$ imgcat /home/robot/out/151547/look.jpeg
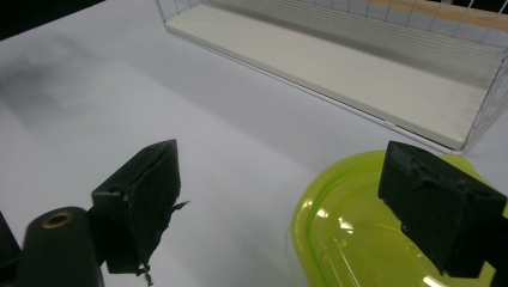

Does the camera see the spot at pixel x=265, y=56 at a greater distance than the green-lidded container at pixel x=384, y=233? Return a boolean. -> True
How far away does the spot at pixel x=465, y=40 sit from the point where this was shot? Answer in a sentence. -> Along the camera's viewing axis, the spot at pixel x=465, y=40 is 28.7 cm out.
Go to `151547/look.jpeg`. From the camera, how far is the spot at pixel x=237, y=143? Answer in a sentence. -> As far as I can tell, the spot at pixel x=237, y=143 is 24.3 cm from the camera.
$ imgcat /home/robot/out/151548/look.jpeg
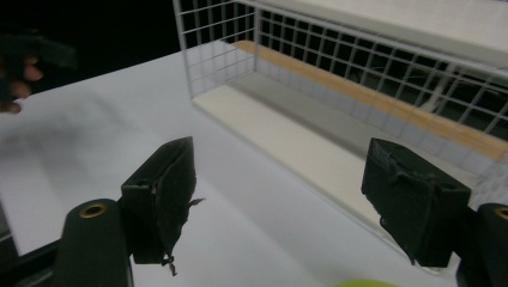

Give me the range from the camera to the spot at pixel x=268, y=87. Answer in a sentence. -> From where the picture was taken, the spot at pixel x=268, y=87 is about 47.3 cm away.
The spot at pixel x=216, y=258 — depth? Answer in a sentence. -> The spot at pixel x=216, y=258 lies at roughly 25.4 cm from the camera.
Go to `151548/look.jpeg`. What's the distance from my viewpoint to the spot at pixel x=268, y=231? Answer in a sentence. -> From the lens, the spot at pixel x=268, y=231 is about 27.6 cm away.
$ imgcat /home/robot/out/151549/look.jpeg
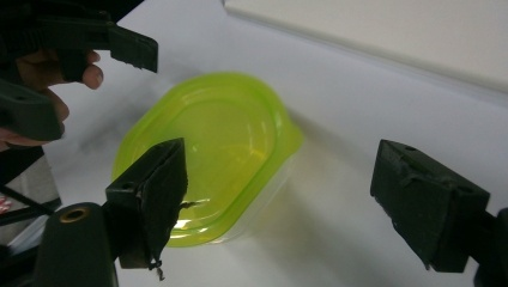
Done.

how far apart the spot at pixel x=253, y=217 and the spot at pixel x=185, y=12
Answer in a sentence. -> Between the spot at pixel x=253, y=217 and the spot at pixel x=185, y=12, the distance is 31.9 cm.
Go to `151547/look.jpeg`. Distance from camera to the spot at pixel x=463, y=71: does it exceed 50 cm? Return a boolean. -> False
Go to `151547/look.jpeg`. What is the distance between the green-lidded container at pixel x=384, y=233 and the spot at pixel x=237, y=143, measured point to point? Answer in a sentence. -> The distance from the green-lidded container at pixel x=384, y=233 to the spot at pixel x=237, y=143 is 13.7 cm.
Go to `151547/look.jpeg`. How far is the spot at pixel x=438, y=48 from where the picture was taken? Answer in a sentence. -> As far as I can tell, the spot at pixel x=438, y=48 is 28.4 cm from the camera.
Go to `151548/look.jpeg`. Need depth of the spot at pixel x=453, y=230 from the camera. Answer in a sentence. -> Seen from the camera, the spot at pixel x=453, y=230 lies at a depth of 6.6 cm.
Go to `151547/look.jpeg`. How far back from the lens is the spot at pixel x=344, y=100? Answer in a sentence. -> The distance from the camera to the spot at pixel x=344, y=100 is 25.5 cm.
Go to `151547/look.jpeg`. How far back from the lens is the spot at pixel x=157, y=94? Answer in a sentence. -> The distance from the camera to the spot at pixel x=157, y=94 is 30.0 cm.
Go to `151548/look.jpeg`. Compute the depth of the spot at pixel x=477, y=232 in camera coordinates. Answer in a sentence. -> The camera sees the spot at pixel x=477, y=232 at a depth of 6.0 cm.
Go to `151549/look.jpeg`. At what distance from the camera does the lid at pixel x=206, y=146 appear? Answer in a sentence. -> The lid at pixel x=206, y=146 appears at a camera distance of 14.1 cm.
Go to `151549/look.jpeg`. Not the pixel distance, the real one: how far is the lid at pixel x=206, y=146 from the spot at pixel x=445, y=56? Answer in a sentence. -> The Euclidean distance from the lid at pixel x=206, y=146 to the spot at pixel x=445, y=56 measures 16.5 cm.
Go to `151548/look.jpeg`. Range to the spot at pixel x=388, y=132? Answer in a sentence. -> The spot at pixel x=388, y=132 appears at a camera distance of 38.8 cm.
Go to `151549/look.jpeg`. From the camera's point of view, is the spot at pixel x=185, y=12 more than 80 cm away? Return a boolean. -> False
